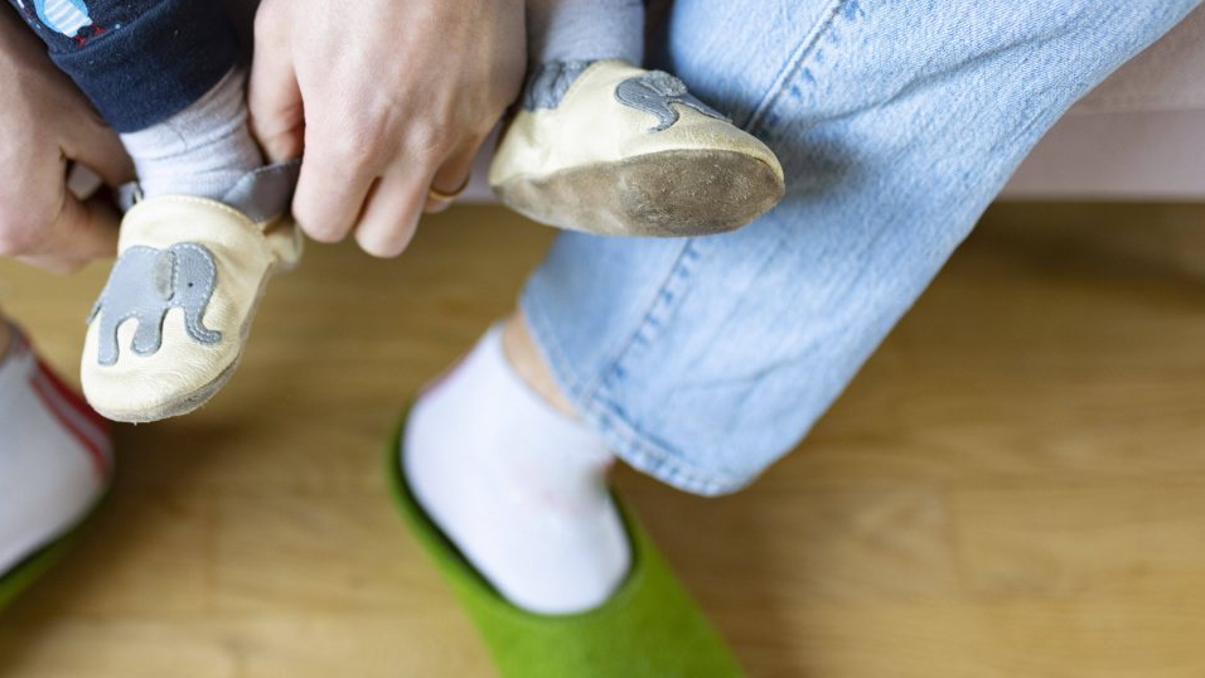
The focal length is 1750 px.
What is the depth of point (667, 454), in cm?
78.1
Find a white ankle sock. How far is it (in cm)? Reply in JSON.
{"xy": [517, 487], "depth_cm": 83.6}
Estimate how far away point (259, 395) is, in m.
0.96
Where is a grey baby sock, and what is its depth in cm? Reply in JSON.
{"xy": [197, 145], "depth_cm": 66.5}
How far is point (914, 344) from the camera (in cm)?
100.0
